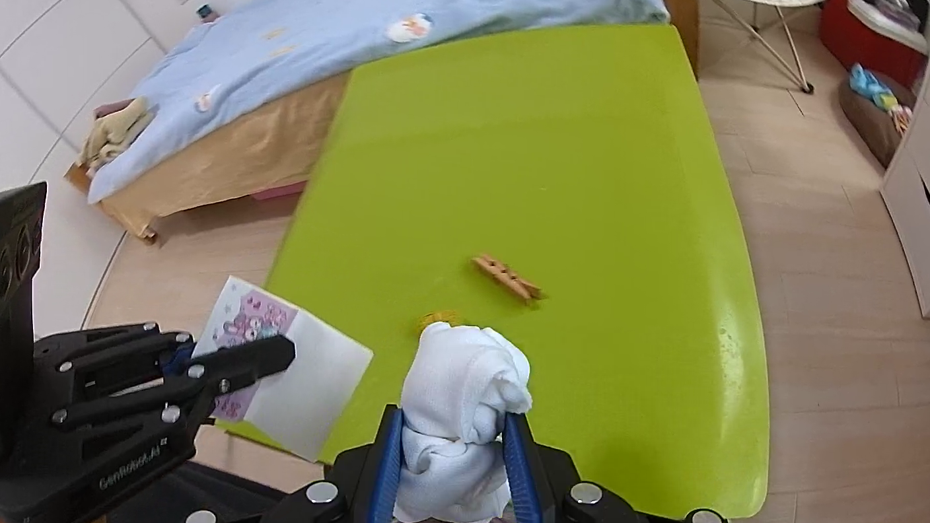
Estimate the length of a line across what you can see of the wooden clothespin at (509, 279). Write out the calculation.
True size ≈ 5.6 cm
Edge pixels: (476, 256), (537, 299)
Size in the image = √((537 − 476)² + (299 − 256)²) = 75 px
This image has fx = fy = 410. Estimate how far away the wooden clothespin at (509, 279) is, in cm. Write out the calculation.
Depth = focal length × true size ÷ size in the image = 410 × 5.6 ÷ 75 = 30.6 cm
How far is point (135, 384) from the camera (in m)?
0.144
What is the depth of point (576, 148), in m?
0.344
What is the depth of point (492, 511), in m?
0.120
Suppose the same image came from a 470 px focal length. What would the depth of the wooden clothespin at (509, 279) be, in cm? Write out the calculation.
Depth = focal length × true size ÷ size in the image = 470 × 5.6 ÷ 75 = 35.1 cm
